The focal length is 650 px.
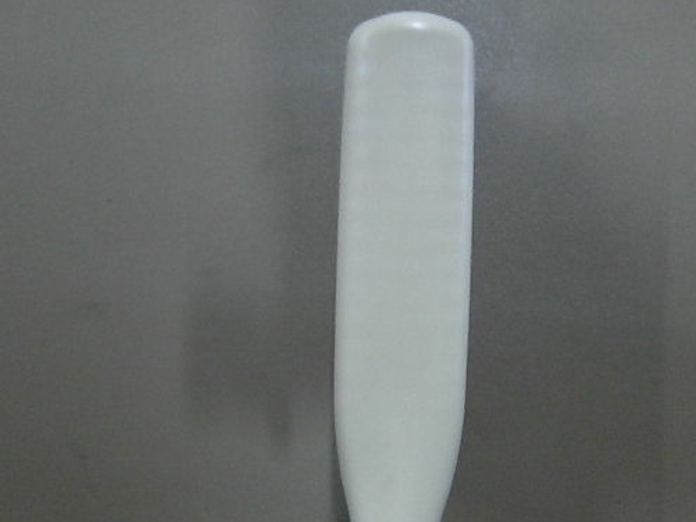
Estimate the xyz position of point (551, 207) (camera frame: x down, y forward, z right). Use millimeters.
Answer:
(-21, 250, 79)

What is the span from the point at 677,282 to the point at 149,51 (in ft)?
0.744

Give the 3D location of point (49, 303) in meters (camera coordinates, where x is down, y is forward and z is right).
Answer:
(0.017, 0.265, -0.118)

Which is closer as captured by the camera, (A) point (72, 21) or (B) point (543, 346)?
(B) point (543, 346)

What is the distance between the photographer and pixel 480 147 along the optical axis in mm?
254

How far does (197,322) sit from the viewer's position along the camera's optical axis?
0.258 meters

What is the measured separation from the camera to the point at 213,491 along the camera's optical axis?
252 mm

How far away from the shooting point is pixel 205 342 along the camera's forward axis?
0.257 metres

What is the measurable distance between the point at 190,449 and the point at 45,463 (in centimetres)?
5.8

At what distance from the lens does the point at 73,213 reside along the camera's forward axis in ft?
0.876

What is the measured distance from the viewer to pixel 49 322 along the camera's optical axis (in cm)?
26.4

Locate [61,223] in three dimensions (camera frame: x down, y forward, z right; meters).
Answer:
(-0.015, 0.267, -0.114)

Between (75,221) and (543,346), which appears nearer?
(543,346)

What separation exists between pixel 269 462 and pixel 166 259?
0.089m

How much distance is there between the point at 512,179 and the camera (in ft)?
0.827

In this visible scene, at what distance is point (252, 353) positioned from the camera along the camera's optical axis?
0.837 feet

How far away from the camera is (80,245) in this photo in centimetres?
26.6

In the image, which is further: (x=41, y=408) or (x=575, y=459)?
(x=41, y=408)

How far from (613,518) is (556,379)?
5.6 cm

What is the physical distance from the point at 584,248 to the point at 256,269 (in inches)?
5.03

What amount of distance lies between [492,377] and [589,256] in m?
0.060
